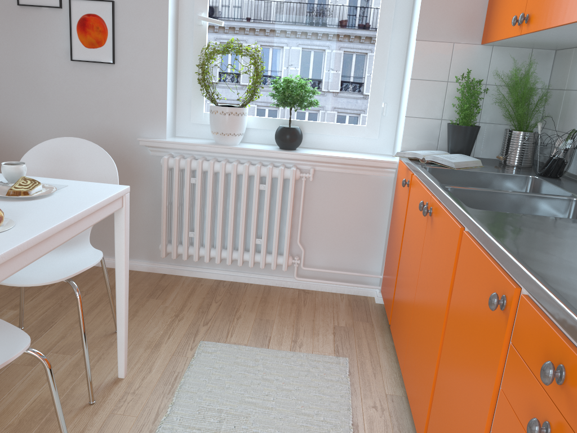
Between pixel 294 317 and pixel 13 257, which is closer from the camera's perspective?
pixel 13 257

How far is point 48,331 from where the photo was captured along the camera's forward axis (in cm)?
226

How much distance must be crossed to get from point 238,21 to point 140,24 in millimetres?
534

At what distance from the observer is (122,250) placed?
182cm

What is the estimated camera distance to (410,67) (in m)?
2.55

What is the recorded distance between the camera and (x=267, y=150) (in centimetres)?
270

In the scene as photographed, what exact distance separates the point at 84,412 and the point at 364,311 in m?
1.50

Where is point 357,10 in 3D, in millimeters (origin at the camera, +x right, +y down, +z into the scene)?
(453, -1080, 2698)

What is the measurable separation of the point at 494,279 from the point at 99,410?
1406 mm

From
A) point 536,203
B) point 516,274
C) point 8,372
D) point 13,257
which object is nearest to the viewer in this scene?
point 516,274

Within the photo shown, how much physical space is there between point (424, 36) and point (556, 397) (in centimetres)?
205

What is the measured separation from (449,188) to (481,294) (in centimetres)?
66

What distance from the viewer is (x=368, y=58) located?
2754mm

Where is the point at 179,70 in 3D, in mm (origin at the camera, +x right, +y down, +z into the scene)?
(-545, -814, 2890)

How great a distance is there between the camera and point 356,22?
2.71m

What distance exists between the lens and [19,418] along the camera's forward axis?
1.70m

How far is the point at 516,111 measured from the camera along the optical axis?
2.25m

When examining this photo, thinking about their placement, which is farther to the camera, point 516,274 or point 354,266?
point 354,266

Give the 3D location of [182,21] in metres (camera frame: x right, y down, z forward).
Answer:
(-0.51, -1.07, 2.82)

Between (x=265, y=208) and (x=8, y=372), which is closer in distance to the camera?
(x=8, y=372)

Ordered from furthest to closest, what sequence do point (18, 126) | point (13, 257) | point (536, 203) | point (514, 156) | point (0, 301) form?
1. point (18, 126)
2. point (0, 301)
3. point (514, 156)
4. point (536, 203)
5. point (13, 257)

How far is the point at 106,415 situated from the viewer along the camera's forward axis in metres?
1.75

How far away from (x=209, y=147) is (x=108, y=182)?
72 cm
